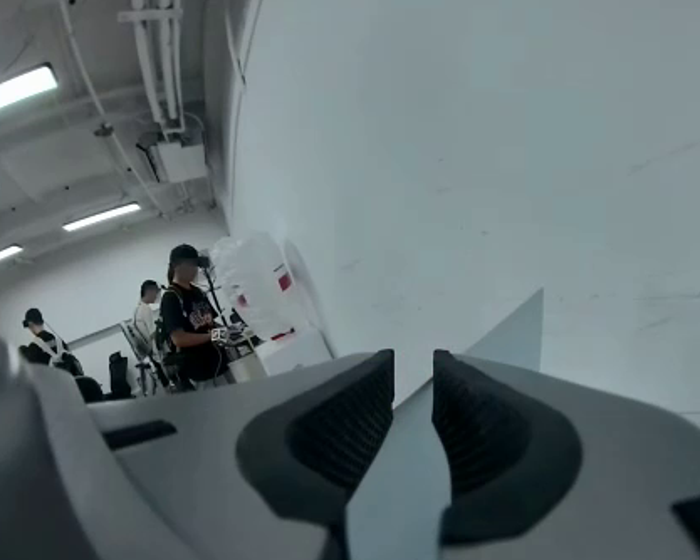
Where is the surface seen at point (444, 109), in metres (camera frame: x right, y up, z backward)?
(0.115, 0.222, -0.264)

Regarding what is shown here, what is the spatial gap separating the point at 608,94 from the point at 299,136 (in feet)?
2.40

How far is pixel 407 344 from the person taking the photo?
1.910 ft

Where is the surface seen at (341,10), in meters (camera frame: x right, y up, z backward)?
(-0.054, 0.520, -0.336)

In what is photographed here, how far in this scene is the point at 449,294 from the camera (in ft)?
1.31

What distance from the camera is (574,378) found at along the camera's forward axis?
250 millimetres

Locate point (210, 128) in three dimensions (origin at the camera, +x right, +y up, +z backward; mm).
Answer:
(-1772, 1698, -2631)

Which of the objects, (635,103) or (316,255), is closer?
(635,103)

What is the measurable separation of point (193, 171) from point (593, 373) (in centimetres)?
396.4

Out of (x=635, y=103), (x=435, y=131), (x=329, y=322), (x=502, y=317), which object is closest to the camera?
(x=635, y=103)

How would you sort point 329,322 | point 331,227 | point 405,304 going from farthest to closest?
point 329,322 → point 331,227 → point 405,304

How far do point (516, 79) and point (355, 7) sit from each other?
14.40 inches

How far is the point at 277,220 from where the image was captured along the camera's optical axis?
1177mm

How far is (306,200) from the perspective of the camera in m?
0.79

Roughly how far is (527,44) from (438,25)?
0.436 ft

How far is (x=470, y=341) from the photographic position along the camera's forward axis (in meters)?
0.40

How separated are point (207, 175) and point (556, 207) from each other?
407.8 centimetres

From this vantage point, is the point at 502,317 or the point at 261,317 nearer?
the point at 502,317

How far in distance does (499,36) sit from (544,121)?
0.11 m

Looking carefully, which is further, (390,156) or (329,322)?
(329,322)

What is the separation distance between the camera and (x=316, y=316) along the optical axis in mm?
1165

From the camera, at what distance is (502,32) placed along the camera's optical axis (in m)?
0.15

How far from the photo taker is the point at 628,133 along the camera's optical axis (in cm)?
10.7
